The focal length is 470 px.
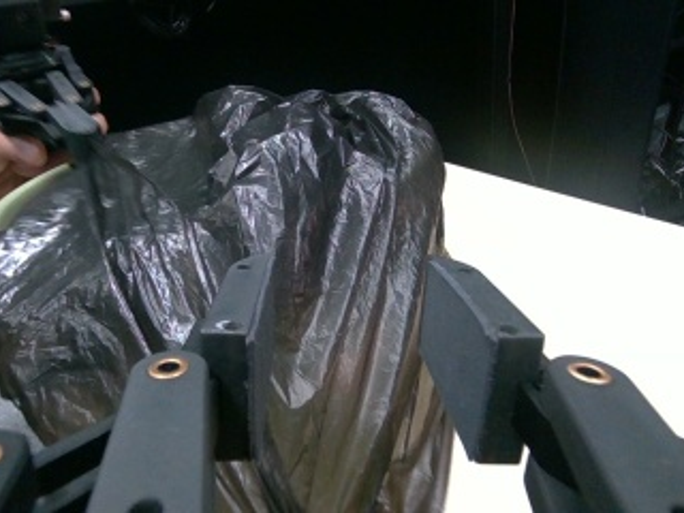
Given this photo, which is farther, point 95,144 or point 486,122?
point 486,122

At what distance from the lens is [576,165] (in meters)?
1.671

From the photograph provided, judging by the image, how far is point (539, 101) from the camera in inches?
64.27

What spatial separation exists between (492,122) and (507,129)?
0.080 metres

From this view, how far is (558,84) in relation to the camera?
157.6 cm

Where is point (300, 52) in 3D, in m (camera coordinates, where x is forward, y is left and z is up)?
(1.305, 0.120, 0.577)

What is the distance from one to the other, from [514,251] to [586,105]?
130.7 cm

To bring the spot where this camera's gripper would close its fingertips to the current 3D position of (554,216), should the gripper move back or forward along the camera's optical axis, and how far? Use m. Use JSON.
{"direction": "forward", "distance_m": 0.457}

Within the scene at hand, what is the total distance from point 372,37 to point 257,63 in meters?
0.379

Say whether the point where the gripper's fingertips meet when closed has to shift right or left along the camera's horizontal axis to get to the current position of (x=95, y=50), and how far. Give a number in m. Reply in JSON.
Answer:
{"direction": "left", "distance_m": 0.583}

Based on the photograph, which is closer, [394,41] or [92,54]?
[92,54]

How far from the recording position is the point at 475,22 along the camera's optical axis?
61.32 inches

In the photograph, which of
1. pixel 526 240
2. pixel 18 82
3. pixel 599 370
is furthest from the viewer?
pixel 526 240

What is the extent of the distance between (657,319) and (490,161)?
1423mm

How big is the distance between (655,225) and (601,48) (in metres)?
1.199

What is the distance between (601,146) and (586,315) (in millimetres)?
1420

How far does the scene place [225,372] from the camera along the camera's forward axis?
0.238 feet

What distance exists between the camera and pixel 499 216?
58.5 centimetres

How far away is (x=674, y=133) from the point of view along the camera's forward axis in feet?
5.719

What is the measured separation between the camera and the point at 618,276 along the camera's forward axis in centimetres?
45.0

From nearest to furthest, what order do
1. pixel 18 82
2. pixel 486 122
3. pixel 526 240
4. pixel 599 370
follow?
pixel 599 370
pixel 18 82
pixel 526 240
pixel 486 122

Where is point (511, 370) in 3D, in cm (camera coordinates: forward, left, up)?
(7.4, -2.6, -1.8)

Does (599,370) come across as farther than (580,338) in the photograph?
No

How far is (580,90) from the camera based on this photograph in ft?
5.095

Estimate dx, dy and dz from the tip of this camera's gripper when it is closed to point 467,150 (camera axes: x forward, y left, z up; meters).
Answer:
(1.671, -0.464, 0.403)

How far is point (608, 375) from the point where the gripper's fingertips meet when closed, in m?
0.059

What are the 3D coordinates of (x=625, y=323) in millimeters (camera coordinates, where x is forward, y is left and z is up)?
(392, -226, -54)
